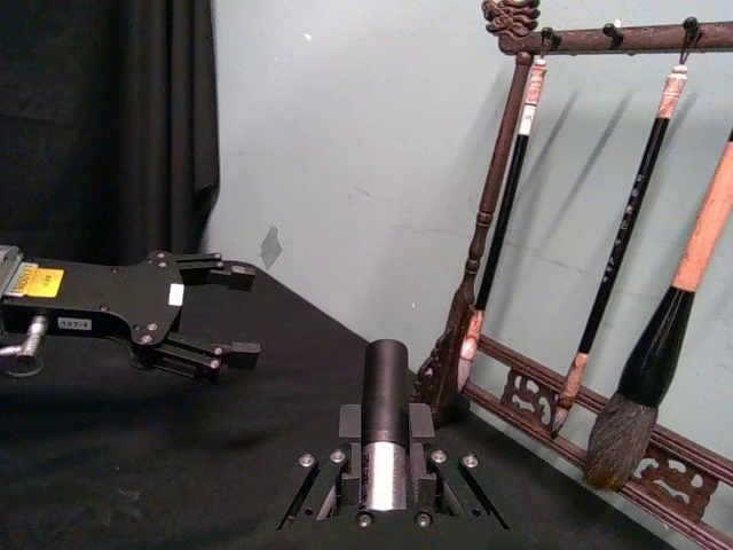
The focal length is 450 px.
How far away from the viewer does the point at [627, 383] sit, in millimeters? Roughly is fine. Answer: 272
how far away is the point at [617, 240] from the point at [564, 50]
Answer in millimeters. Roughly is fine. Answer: 137
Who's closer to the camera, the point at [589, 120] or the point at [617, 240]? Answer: point at [617, 240]
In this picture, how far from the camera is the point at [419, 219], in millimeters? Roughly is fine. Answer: 500
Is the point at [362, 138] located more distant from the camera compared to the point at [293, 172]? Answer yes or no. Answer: No.
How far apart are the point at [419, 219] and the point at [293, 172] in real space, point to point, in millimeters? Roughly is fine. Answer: 272
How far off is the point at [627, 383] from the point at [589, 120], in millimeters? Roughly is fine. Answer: 206
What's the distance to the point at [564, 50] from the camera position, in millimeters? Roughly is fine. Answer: 308
